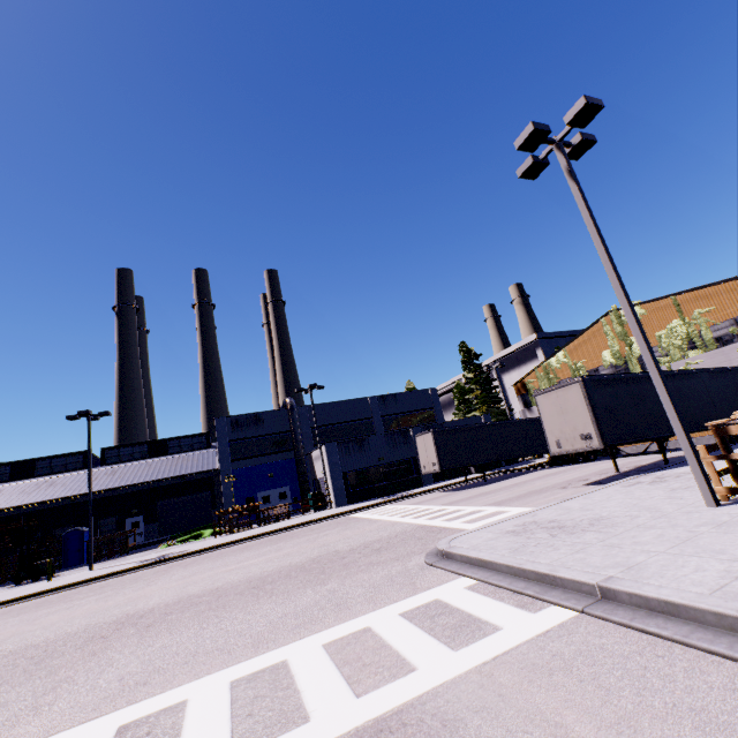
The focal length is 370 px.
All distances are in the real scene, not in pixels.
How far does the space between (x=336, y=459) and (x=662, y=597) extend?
26430 millimetres

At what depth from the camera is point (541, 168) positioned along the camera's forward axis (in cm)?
1108

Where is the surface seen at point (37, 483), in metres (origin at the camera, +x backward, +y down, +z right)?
(-34.03, 10.58, -30.57)

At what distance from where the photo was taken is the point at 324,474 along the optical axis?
96.2 feet

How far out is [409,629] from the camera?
5.87 metres

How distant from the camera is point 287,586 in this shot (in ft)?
32.9

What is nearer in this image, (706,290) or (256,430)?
(706,290)

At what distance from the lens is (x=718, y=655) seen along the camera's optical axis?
3727 mm

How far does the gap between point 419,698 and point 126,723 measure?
4050mm

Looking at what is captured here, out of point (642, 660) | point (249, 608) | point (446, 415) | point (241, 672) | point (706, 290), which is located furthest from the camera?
point (446, 415)

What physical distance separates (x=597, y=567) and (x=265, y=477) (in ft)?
108

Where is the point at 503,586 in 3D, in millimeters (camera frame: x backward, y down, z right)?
(-6621, 3900, 2410)

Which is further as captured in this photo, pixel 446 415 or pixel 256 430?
pixel 446 415

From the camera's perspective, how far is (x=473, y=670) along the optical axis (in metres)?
4.41

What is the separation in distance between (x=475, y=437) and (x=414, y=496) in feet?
19.8

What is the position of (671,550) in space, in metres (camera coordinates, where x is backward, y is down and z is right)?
(-5.96, 2.94, 4.89)

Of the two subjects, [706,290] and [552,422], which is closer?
[552,422]

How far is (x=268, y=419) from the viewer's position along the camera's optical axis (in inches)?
1458

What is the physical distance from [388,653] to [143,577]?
17207 mm

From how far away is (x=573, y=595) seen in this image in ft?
18.4

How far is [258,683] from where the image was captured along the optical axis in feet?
17.2

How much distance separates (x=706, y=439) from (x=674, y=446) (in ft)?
6.63

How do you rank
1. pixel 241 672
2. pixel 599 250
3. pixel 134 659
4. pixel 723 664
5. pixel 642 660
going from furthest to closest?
pixel 599 250 > pixel 134 659 > pixel 241 672 > pixel 642 660 > pixel 723 664
